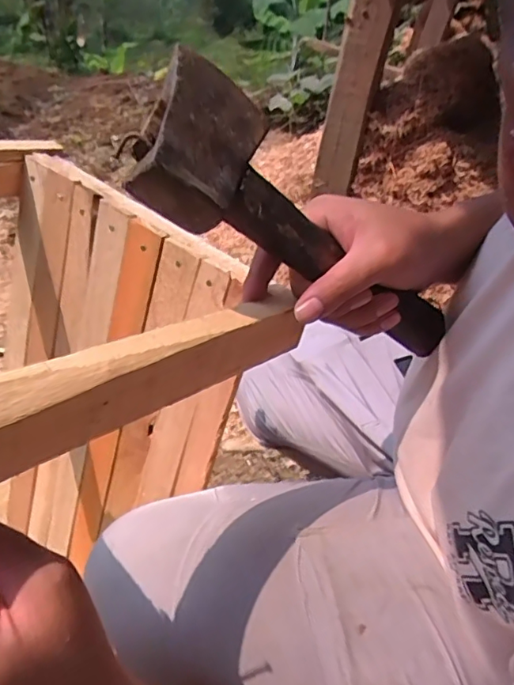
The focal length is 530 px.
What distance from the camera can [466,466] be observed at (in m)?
0.309

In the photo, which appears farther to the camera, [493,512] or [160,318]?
[160,318]

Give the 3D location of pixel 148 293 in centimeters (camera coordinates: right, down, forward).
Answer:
(-9.1, -4.1, 43.9)

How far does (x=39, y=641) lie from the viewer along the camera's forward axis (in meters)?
0.206

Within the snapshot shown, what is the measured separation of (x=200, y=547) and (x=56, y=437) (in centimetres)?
15.5

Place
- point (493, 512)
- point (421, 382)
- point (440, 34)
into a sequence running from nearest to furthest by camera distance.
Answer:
point (493, 512) < point (421, 382) < point (440, 34)

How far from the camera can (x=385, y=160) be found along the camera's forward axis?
44.19 inches

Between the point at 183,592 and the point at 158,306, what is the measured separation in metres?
0.216

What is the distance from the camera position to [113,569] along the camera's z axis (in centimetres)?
34.5

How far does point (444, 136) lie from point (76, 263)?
0.878 m

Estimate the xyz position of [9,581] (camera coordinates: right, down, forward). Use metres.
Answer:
(-0.105, 0.101, 0.223)

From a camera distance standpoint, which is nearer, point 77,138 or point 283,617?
point 283,617

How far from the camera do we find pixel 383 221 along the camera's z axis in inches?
13.75

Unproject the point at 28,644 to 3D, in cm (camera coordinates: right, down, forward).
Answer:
(-8.8, 11.6, 20.2)

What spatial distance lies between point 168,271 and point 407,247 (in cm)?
18.4

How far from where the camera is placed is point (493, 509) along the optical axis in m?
0.276

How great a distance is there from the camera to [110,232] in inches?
17.50

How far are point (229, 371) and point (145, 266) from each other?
0.143 meters

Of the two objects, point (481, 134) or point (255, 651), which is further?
point (481, 134)

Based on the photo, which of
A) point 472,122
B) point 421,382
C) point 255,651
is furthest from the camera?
point 472,122

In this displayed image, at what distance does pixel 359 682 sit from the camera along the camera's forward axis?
32.2cm

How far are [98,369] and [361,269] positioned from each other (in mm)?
182

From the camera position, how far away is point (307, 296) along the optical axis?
0.349m
